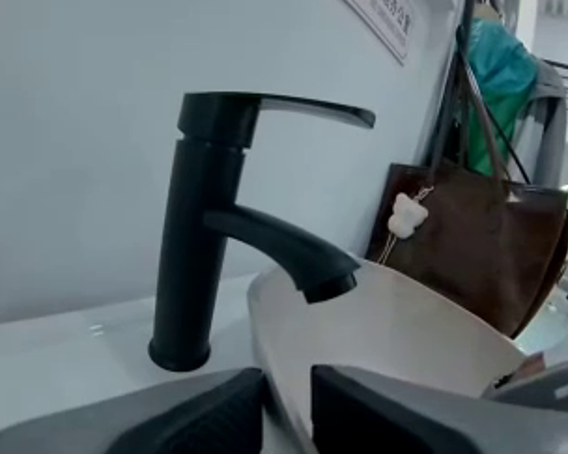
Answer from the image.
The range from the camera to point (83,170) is 18.4 centimeters.
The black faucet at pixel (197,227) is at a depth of 14.4 centimeters.
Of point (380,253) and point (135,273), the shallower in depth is point (135,273).
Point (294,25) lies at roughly 27.2 centimeters from the camera.
